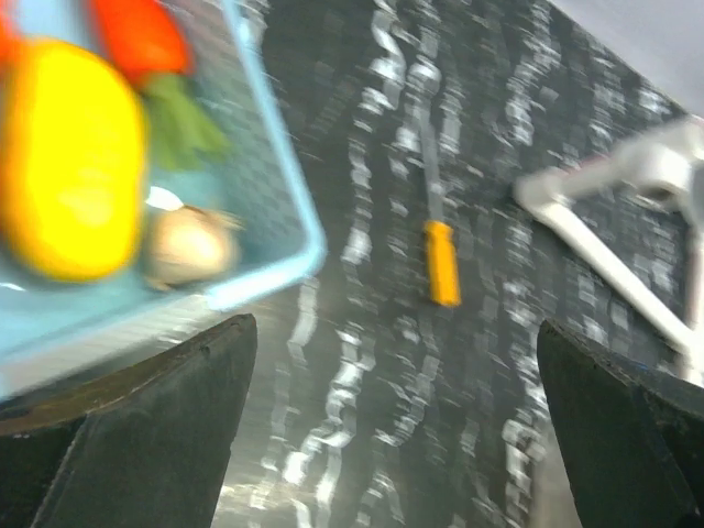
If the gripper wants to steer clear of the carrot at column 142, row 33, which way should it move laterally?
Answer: Right
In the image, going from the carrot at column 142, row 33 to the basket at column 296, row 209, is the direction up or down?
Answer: Down
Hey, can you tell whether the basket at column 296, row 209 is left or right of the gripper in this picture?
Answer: Left
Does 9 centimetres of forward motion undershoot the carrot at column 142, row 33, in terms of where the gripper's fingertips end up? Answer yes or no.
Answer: Yes
